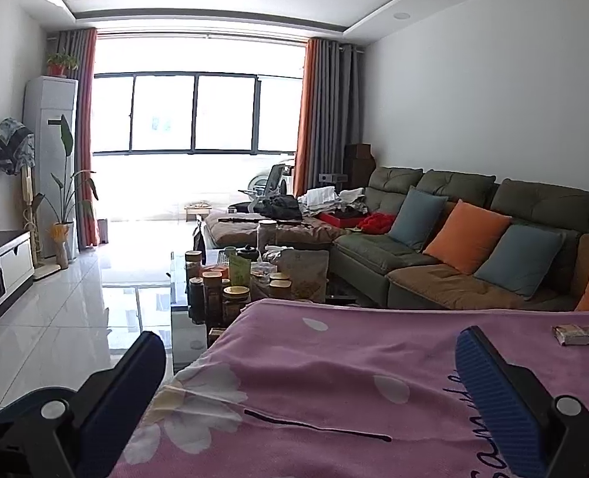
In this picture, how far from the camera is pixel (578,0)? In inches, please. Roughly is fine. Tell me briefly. The depth of pixel (578,0) is 45 inches.
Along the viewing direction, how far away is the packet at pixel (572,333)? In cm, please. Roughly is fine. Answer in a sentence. In this image, the depth of the packet at pixel (572,333) is roughly 34 centimetres.
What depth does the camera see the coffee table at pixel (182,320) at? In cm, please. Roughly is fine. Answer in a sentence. Measured from the camera, the coffee table at pixel (182,320) is 119 centimetres away.
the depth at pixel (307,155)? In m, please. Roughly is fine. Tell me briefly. The camera sees pixel (307,155) at a depth of 3.63 metres.
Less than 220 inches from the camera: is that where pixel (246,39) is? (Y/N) Y
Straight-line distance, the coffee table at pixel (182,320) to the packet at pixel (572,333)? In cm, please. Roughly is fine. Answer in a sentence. The actual distance between the coffee table at pixel (182,320) and the packet at pixel (572,333) is close to 113 centimetres.
